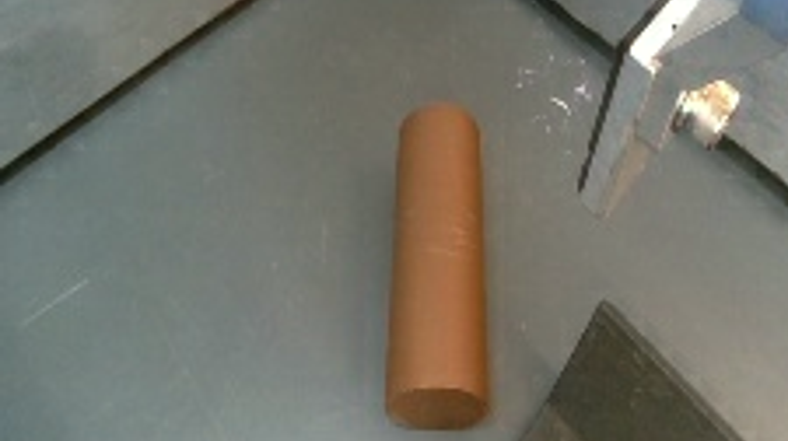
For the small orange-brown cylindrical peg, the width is 3.6 centimeters.
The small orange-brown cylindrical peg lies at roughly 19.7 centimeters from the camera.
